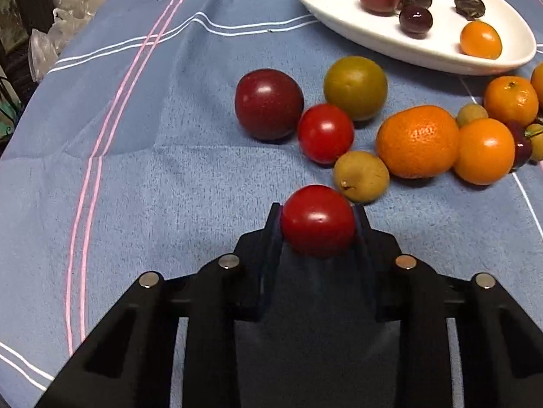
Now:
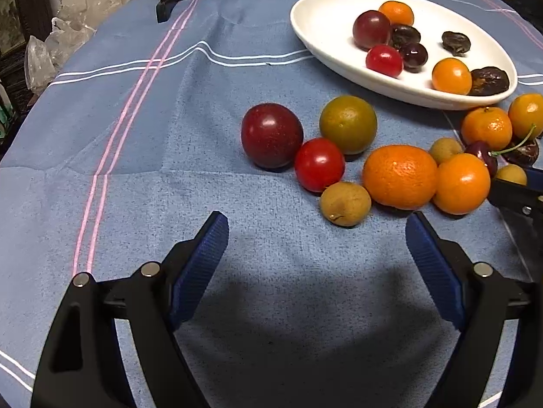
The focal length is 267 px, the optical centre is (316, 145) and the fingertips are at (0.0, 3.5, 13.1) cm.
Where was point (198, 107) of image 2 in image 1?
[194, 79]
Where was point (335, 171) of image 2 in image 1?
[342, 140]
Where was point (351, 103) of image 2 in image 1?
[358, 63]
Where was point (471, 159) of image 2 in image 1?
[494, 123]
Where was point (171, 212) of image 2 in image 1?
[165, 192]
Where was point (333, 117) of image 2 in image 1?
[337, 78]
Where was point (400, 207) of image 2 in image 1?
[418, 177]
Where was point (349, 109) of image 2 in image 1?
[356, 70]
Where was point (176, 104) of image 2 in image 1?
[170, 77]
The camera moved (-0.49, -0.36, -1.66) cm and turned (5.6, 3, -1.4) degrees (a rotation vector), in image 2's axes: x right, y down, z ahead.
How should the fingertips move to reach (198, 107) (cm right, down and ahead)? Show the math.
In image 1: (194, 79)
Lens distortion: too large to triangulate
Depth ≈ 18.4 cm
Right of the camera ≈ -8.8 cm
Down from the camera ≈ -2.8 cm
Offset = (right, down, depth) - fingertips = (-8.8, -2.8, 18.4) - (0.0, 3.5, 13.1) = (-8.8, -6.3, 5.3) cm
Would the fingertips close on that exact spot? no
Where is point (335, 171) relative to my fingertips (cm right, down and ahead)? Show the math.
In image 1: (342, 140)
Lens distortion: small
With the camera's turn undone = (342, 140) rotated by (-5.6, -3, 1.4) degrees = (328, 167)
Parallax in x = 328 - 335 = -7 px, too small to triangulate
Depth ≈ 14.6 cm
Right of the camera = (x - centre x) · depth / focal length = (335 - 316) · 14.6 / 267 = 1.0 cm
Down from the camera = (y - centre y) · depth / focal length = (171 - 145) · 14.6 / 267 = 1.4 cm
Offset = (right, down, depth) - fingertips = (1.0, 1.4, 14.6) - (0.0, 3.5, 13.1) = (1.0, -2.1, 1.5) cm
Would the fingertips close on that exact spot? no
